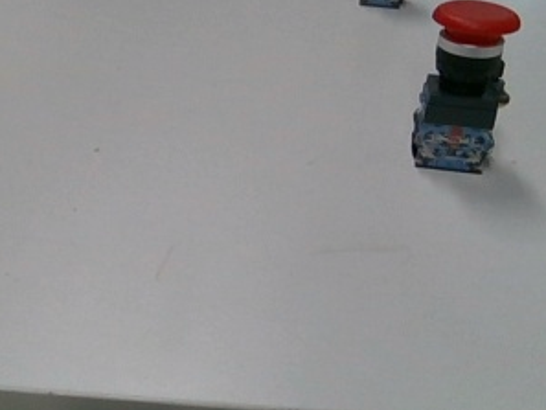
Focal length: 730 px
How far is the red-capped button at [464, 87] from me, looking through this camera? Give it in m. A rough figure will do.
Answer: approx. 0.34 m
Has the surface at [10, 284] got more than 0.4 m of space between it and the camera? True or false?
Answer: false
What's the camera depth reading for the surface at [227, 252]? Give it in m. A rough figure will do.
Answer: approx. 0.30 m
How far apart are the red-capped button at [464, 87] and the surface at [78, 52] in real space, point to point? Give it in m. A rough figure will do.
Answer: approx. 0.26 m
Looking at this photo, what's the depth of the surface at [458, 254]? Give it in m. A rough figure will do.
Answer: approx. 0.31 m
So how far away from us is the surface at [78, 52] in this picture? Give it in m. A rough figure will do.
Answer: approx. 0.48 m
